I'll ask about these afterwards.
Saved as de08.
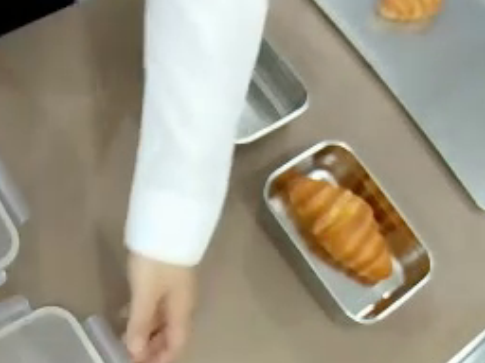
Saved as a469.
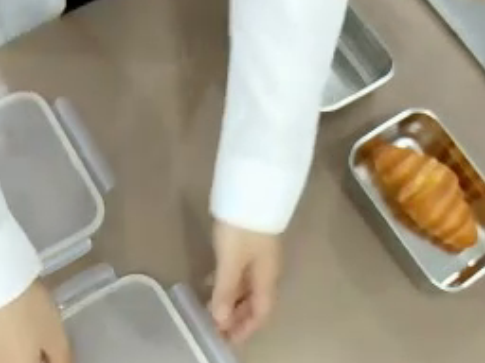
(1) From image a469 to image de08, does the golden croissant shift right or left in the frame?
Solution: Left.
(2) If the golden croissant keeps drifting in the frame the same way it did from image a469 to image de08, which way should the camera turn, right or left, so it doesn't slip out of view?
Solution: Left.
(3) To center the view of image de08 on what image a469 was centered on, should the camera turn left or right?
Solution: Left.
